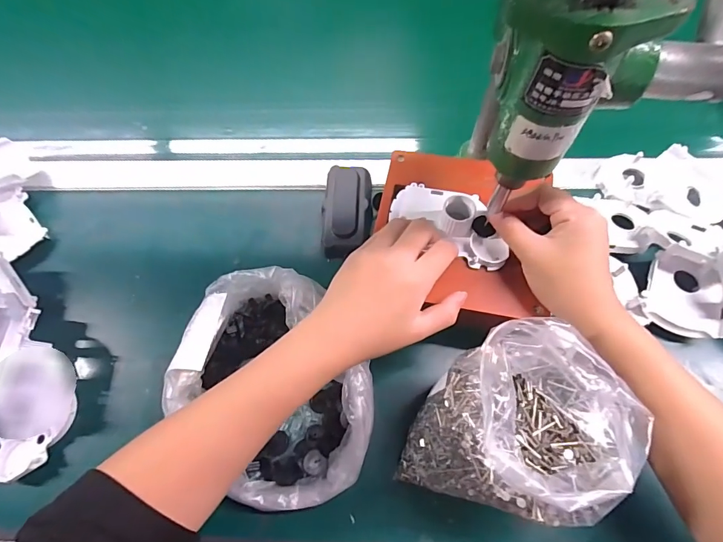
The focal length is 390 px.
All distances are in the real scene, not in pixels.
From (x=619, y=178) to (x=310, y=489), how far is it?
0.434 meters

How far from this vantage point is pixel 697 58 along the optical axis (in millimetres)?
199

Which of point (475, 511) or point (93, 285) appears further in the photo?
point (93, 285)

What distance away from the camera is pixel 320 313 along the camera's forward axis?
0.280 metres

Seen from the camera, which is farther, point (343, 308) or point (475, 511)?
point (475, 511)

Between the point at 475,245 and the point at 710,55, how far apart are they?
179mm

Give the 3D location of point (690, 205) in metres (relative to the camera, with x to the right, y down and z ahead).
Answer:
(0.333, -0.066, 0.398)

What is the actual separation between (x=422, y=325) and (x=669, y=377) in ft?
0.537

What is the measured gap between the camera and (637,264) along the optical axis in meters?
0.389

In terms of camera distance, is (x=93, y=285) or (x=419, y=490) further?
(x=93, y=285)

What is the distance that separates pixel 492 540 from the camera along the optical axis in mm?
308

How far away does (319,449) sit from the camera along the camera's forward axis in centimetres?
33.1

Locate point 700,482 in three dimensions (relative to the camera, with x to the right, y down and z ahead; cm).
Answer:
(21.2, 13.2, 24.6)

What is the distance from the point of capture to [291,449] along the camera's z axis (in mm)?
342

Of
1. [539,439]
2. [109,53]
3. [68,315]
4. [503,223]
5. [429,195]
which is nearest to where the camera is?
[539,439]

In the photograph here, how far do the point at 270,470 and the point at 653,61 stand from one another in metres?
0.372

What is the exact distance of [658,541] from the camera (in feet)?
1.016

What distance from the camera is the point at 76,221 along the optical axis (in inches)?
17.55

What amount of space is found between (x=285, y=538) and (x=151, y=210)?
37.0 centimetres

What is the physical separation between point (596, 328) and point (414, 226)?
0.481 ft

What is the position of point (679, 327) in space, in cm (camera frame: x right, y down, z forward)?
(28.7, 5.1, 35.5)

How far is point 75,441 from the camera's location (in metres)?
0.353

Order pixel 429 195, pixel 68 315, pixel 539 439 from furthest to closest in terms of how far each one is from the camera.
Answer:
pixel 68 315
pixel 429 195
pixel 539 439
